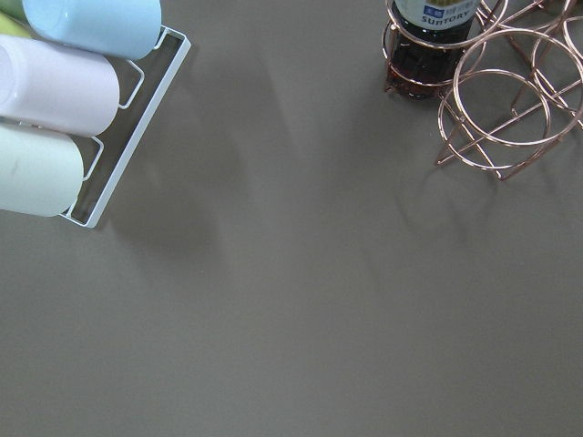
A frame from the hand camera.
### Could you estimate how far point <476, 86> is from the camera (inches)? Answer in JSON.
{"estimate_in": 16.2}

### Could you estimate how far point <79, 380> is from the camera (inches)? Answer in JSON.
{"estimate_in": 16.8}

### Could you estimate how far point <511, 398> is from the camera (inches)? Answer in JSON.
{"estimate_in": 14.5}

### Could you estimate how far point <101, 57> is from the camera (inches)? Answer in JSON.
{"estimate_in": 14.2}

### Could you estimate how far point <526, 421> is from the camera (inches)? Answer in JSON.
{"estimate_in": 14.3}

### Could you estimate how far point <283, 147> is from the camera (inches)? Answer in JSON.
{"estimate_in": 17.0}

